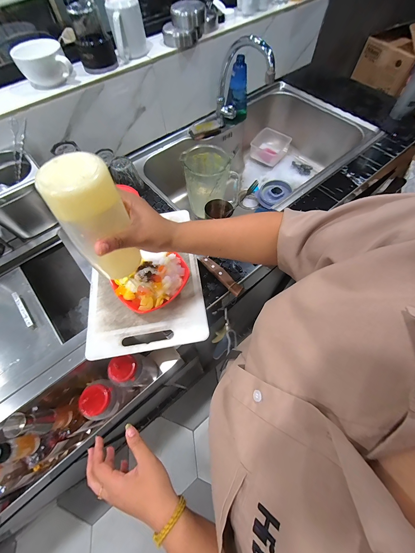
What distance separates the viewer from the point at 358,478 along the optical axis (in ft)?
0.46

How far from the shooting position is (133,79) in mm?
620

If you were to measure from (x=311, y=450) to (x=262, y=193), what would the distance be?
34.20 inches

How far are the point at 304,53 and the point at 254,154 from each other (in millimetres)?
425

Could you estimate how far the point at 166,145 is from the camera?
2.585ft

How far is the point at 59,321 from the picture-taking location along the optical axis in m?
0.83

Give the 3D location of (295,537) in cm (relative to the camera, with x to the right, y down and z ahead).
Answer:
(6.2, 18.3, 16.0)

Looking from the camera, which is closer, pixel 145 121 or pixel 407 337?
pixel 407 337

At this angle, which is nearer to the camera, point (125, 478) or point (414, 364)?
point (414, 364)

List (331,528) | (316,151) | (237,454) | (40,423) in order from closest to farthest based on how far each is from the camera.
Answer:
(331,528)
(237,454)
(40,423)
(316,151)

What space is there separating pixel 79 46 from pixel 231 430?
0.85 m

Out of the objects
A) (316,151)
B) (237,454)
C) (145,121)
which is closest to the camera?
(237,454)

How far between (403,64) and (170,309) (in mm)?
1566

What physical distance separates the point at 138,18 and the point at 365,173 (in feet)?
2.45

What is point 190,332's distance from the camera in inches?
18.49

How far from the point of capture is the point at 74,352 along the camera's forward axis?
468 millimetres

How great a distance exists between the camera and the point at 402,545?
0.370 feet

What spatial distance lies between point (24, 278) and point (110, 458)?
1.550 feet

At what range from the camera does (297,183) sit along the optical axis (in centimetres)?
94.5

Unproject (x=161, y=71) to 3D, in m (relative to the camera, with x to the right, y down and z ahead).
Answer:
(-0.133, -0.586, 0.652)

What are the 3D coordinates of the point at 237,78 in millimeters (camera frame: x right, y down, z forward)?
(98, -636, 735)

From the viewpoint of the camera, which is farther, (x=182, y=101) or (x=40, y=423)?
(x=182, y=101)

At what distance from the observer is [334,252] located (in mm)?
281
